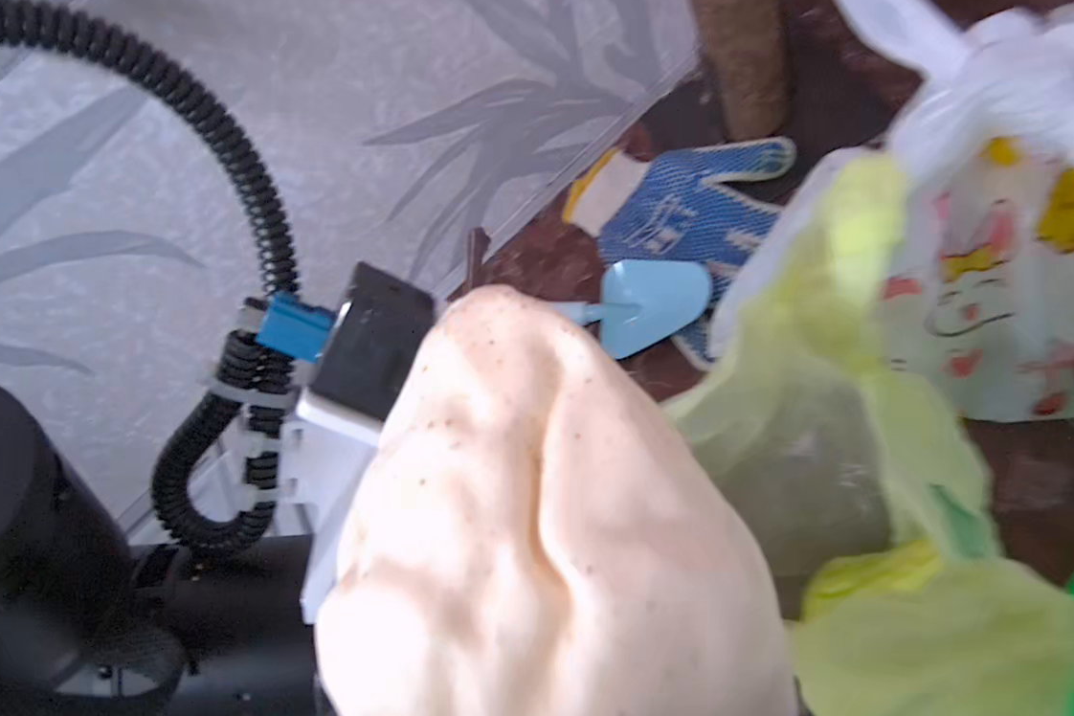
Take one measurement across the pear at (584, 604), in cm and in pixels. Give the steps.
Physical span ≈ 5.8 cm
Edge pixels: (324, 604), (777, 604)
Span in pixels = 777 - 324 = 453 px
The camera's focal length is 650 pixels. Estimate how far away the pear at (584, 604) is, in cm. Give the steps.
Depth = focal length · physical span / span in pixels = 650 · 5.8 / 453 = 8.3 cm
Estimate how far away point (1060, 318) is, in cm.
30.5
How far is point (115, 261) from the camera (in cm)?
48.5
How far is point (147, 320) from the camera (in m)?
0.526
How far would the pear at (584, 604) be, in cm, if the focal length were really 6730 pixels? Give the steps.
Depth = focal length · physical span / span in pixels = 6730 · 5.8 / 453 = 86.2 cm
